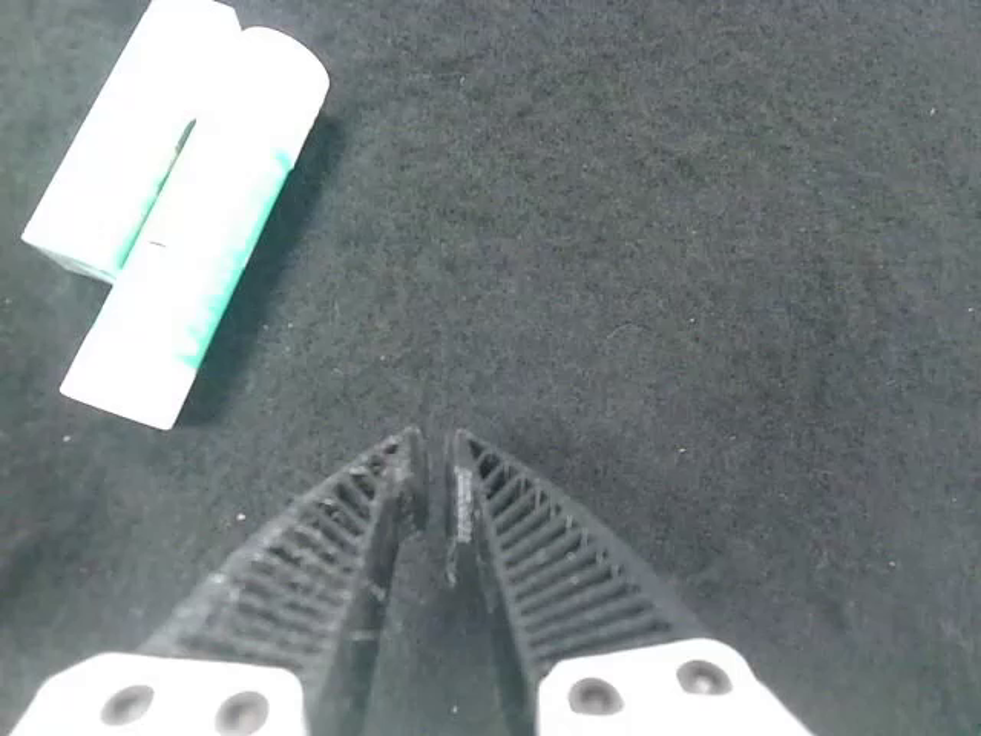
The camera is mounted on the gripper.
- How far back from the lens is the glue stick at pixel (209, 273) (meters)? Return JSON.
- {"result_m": 0.134}
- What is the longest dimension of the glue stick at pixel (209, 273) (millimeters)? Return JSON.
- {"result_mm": 82}
